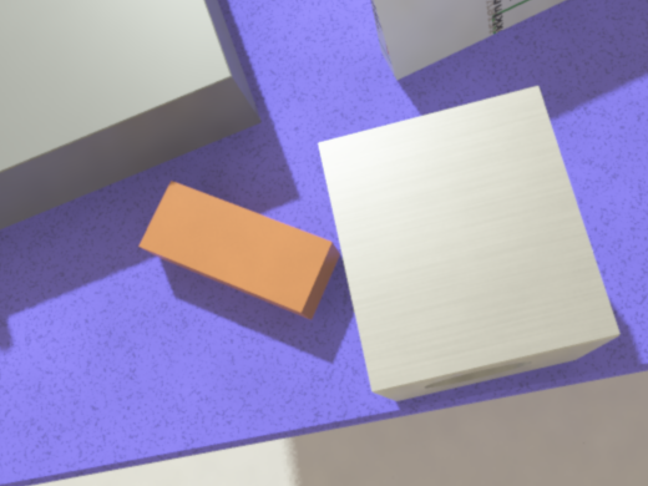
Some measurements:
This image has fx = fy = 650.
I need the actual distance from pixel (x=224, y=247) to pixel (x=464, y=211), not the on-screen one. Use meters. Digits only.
0.106
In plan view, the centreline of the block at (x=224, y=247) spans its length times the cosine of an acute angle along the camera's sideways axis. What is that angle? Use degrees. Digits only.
24
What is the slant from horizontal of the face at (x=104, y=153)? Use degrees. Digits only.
90
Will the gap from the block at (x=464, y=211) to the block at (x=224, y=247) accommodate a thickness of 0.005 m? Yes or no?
yes
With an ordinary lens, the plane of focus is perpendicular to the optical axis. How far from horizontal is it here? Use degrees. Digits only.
19
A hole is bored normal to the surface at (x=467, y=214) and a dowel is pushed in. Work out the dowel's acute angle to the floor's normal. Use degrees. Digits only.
0
